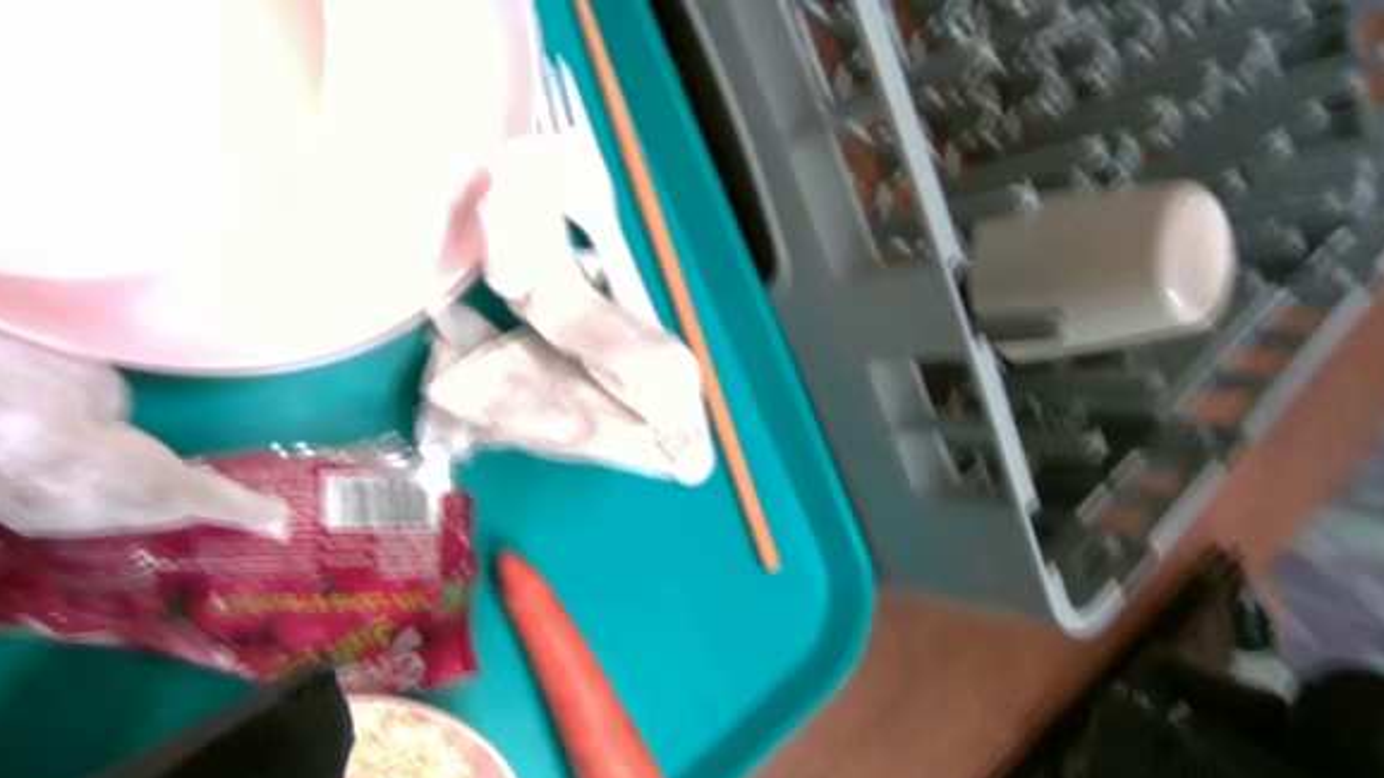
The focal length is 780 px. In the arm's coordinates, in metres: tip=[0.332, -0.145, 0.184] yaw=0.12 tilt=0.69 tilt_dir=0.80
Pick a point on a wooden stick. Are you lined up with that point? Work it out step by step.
Wooden stick: at (635, 163)
Going straight down, the gripper lands at: (420, 521)
Error right in the image ≈ 0.081 m
Error up in the image ≈ 0.125 m
Image right, in the arm's axes = (cos(yaw), sin(yaw)) = (cos(0.12), sin(0.12)) = (0.993, 0.120)
Image up, in the arm's axes = (-sin(yaw), cos(yaw)) = (-0.120, 0.993)
Move = error right × image right + error up × image up = 0.081 × (0.993, 0.120) + 0.125 × (-0.120, 0.993) = (0.065, 0.134) m
Target = tip + move = (0.332, -0.145) + (0.065, 0.134) = (0.397, -0.011) m
Length of the move = √(0.065² + 0.134²) = 0.149 m
Lined up (within 0.02 m)? 0.149 ≥ 0.02, so no
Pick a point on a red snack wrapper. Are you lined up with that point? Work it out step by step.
Red snack wrapper: at (343, 594)
Going straight down, the gripper lands at: (420, 521)
Error right in the image ≈ -0.021 m
Error up in the image ≈ -0.021 m
Image right, in the arm's axes = (cos(yaw), sin(yaw)) = (cos(0.12), sin(0.12)) = (0.993, 0.120)
Image up, in the arm's axes = (-sin(yaw), cos(yaw)) = (-0.120, 0.993)
Move = error right × image right + error up × image up = -0.021 × (0.993, 0.120) + (-0.021) × (-0.120, 0.993) = (-0.018, -0.023) m
Target = tip + move = (0.332, -0.145) + (-0.018, -0.023) = (0.314, -0.168) m
Length of the move = √((-0.018)² + (-0.023)²) = 0.029 m
Lined up (within 0.02 m)? 0.029 ≥ 0.02, so no
